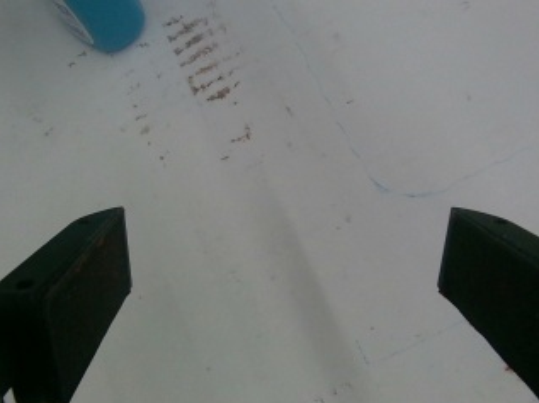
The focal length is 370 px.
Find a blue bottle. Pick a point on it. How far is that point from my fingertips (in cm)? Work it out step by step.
Where the fingertips would meet: pixel (278, 225), depth ~ 11.2 cm
Blue bottle: pixel (106, 21), depth ~ 22.5 cm
Forward = object depth - fingertip depth = 22.5 - 11.2 = 11.3 cm
Right of the fingertips ~ -9.6 cm
Down from the fingertips ~ -11.8 cm
Total distance = sqrt(forward**2 + right**2 + down**2) = sqrt(11.3**2 + (-9.6)**2 + (-11.8)**2) = 18.9 cm
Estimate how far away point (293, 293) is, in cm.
22.0
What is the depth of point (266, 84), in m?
0.245
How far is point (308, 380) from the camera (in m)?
0.211
